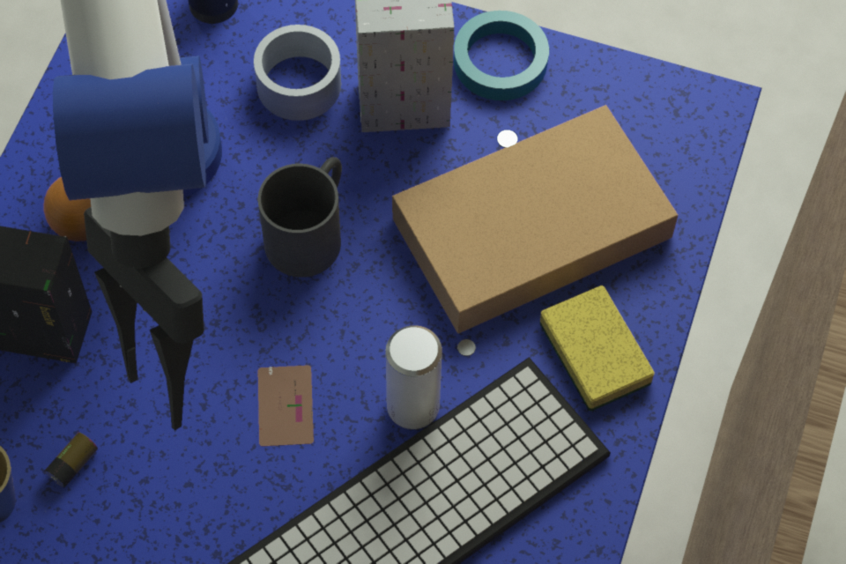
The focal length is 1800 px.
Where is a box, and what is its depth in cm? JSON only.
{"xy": [404, 63], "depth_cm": 185.5}
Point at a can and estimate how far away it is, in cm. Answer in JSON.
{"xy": [413, 376], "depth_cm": 168.7}
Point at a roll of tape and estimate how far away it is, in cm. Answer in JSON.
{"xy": [506, 26], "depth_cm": 201.6}
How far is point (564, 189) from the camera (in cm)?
187.7
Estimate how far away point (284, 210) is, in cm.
190.1
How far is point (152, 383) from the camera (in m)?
1.82
